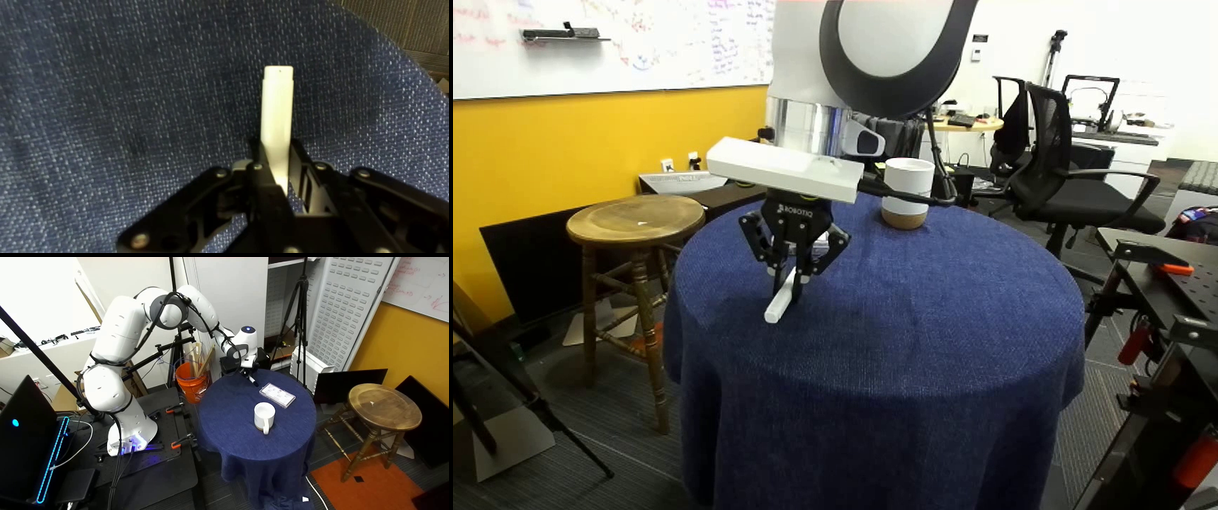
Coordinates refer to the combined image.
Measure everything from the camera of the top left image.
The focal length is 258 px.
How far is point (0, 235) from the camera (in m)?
0.168
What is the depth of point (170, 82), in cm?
15.1
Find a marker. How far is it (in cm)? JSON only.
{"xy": [276, 112], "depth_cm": 15.0}
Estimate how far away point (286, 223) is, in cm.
8.1
